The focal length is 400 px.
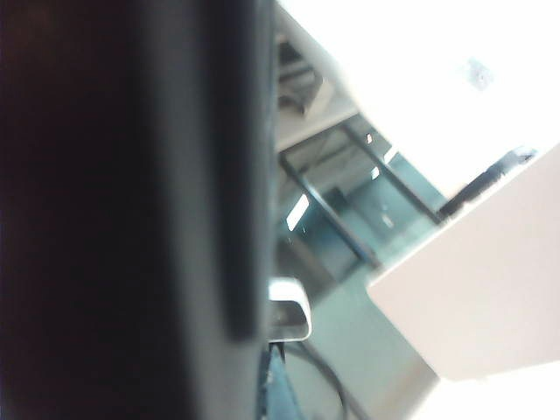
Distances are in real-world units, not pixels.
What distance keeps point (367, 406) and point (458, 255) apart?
298.3 cm

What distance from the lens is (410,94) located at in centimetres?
318.8

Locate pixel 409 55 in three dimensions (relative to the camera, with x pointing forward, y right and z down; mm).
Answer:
(3071, 953, -1177)

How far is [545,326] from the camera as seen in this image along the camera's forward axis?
2.320ft

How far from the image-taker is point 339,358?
3.465m

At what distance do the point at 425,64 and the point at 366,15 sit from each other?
0.654 meters

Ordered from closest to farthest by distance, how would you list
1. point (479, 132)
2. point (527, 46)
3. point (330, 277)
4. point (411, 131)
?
1. point (527, 46)
2. point (479, 132)
3. point (411, 131)
4. point (330, 277)

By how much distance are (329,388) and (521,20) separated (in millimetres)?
3018

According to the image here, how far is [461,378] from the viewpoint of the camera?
3.013ft

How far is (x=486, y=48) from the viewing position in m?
2.649

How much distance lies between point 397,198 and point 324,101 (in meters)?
1.348

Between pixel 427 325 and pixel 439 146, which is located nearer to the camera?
pixel 427 325

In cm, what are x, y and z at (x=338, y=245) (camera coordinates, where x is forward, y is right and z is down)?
(403.3, 54.0, 37.2)

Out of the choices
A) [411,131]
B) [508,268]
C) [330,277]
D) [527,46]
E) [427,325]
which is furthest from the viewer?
[330,277]

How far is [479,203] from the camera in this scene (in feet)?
2.288

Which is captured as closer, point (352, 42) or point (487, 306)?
point (487, 306)

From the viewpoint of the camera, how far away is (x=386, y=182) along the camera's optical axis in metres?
4.562

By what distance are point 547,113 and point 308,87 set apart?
90.40 inches

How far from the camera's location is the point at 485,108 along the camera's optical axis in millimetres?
2795

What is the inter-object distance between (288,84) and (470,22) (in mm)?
1945

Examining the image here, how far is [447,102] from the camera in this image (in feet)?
9.797

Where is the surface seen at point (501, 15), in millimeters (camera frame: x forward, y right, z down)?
(2536, 1379, -1231)

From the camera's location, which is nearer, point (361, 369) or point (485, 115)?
point (485, 115)
